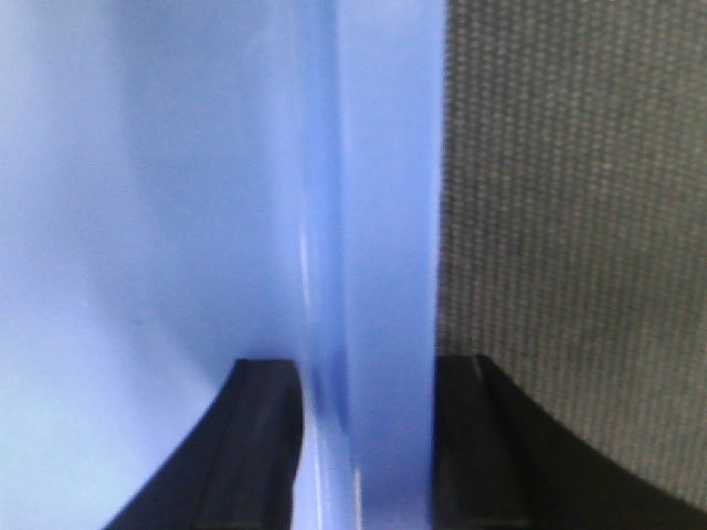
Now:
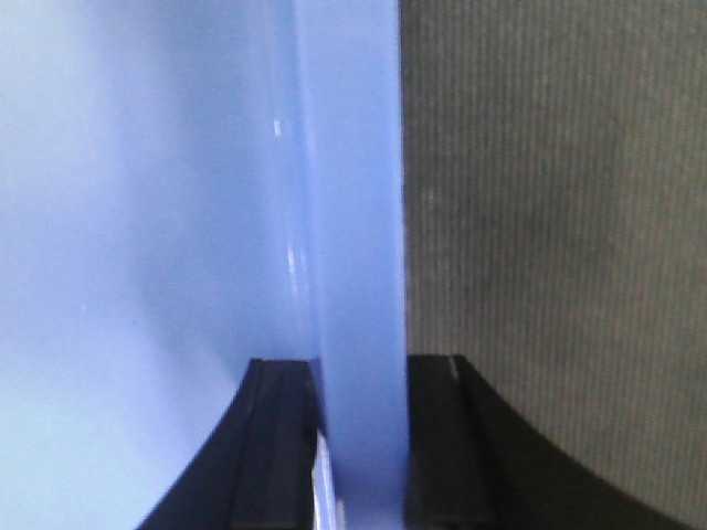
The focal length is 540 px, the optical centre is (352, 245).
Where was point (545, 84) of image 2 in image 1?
[607, 170]
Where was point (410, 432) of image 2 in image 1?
moved
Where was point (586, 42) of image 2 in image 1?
[669, 113]
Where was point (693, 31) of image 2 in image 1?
out of view
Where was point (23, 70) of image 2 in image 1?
out of view
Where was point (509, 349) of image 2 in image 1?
hidden
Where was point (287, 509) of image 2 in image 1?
on the gripper
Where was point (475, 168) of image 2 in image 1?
[505, 279]
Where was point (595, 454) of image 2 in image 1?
out of view
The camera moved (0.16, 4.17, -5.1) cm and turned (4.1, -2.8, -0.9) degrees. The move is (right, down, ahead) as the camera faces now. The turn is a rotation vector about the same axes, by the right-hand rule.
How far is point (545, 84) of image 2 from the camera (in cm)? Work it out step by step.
In image 1: (607, 170)
Lens distortion: small
Corrected for the turn = (607, 170) rotated by (-4.1, 2.8, 0.9) degrees = (639, 212)
Disparity in y = 212 - 84 = 128 px
Pixels from centre = 212 - 245 = -33 px
Depth = (focal length * move down - pixels from centre * move ahead) / disparity = (540 * 4.17 - (-33) * (-5.1)) / 128 = (2251.8 - 168.3) / 128 = 2083.5 / 128 = 16.3 cm
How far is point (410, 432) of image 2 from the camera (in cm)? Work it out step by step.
In image 1: it moved, so can't triangulate
Depth ≈ 8.5 cm
